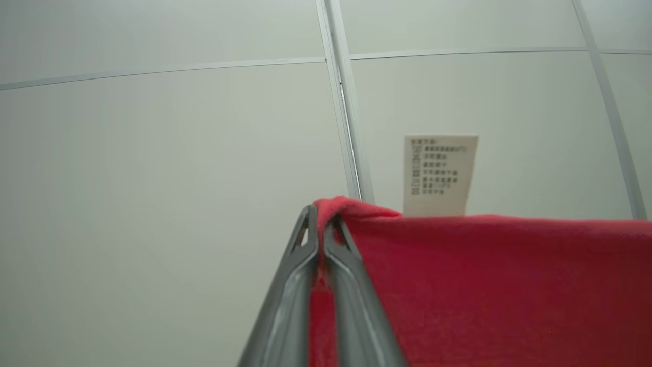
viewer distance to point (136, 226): 63 centimetres
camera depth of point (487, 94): 82 centimetres
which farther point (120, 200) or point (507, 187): point (507, 187)
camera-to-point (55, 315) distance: 57 centimetres
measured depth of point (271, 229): 68 centimetres
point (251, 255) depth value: 67 centimetres
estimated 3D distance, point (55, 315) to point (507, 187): 131 centimetres
